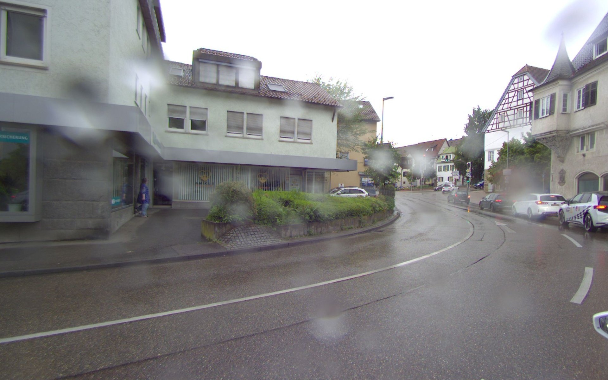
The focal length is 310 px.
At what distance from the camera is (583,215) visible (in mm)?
12095

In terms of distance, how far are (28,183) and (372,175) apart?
1610 centimetres

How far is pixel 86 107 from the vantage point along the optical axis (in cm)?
800

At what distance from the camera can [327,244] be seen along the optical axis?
11.9 meters

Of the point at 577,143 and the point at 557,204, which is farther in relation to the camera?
the point at 577,143

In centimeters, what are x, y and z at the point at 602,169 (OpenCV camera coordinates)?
(1848, -137, 1947)

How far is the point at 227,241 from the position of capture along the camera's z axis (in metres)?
8.70

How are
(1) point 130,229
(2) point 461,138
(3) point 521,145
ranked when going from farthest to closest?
(2) point 461,138 > (3) point 521,145 > (1) point 130,229

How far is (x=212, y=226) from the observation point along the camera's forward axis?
9051 millimetres

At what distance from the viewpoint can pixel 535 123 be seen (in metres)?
24.1

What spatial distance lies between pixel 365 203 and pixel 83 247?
11.3 m

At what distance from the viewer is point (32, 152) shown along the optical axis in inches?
308

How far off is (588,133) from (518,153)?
21.5 meters

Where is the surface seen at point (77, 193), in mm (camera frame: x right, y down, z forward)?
(-6236, 40, 8478)

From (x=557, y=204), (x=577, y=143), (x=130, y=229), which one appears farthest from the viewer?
(x=577, y=143)

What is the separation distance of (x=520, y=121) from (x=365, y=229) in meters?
48.3

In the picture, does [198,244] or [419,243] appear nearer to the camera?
[198,244]

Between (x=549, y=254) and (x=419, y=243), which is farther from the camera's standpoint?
(x=419, y=243)

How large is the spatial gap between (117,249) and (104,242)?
3.65 ft

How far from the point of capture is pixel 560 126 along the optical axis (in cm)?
2247

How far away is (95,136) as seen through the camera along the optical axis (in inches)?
338

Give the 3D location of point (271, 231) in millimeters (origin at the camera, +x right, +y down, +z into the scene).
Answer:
(-1125, 1220, 10196)

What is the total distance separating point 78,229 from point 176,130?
33.2ft
